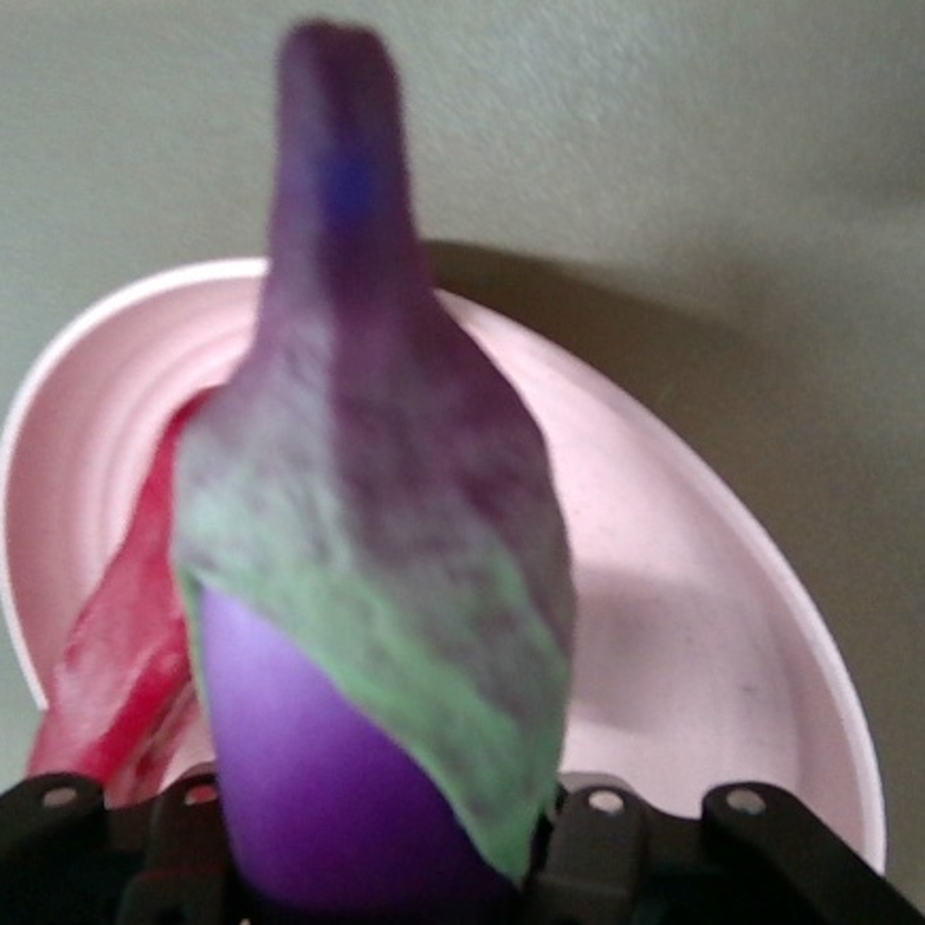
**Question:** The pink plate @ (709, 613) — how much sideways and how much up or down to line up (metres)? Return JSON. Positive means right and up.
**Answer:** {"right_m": 0.055, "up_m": 0.035}

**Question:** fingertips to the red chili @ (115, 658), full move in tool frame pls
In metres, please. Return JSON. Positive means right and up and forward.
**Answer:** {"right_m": -0.054, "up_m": 0.025, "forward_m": -0.009}

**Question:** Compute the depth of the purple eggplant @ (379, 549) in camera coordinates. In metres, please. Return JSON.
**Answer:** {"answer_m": 0.085}

